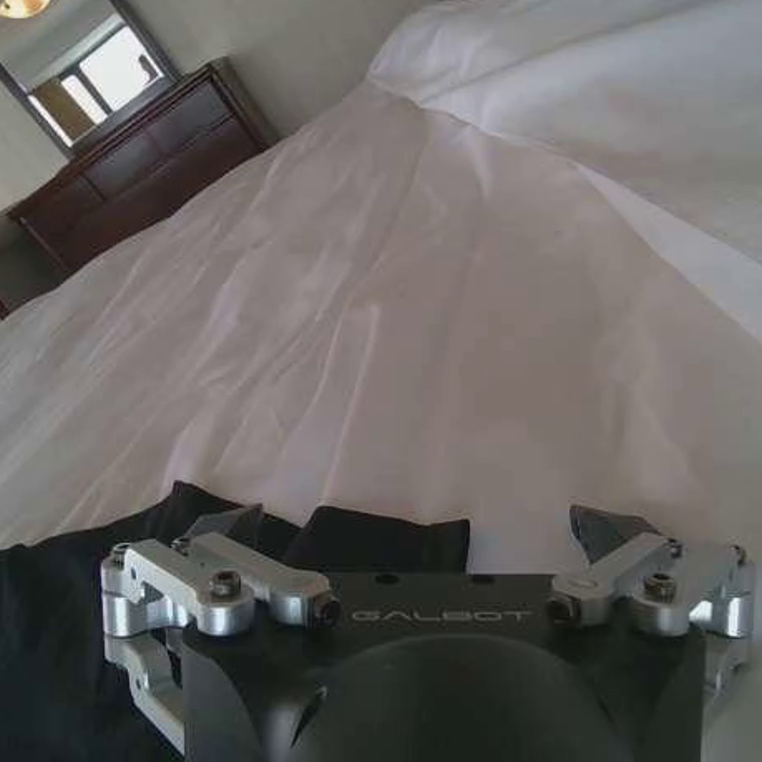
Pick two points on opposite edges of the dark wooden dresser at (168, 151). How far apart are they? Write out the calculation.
Physical size ≈ 117.8 cm
Opposite edges: (38, 242), (248, 97)
Size in the image = √((248 - 38)² + (242 - 97)²) = 255 px
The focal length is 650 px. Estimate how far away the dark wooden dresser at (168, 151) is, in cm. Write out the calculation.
Depth = focal length × physical size / size in the image = 650 × 117.8 / 255 = 300.3 cm
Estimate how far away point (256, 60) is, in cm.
314.2
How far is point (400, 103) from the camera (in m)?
0.969
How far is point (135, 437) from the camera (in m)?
0.500
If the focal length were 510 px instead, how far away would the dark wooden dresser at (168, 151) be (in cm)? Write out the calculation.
Depth = focal length × physical size / size in the image = 510 × 117.8 / 255 = 235.6 cm
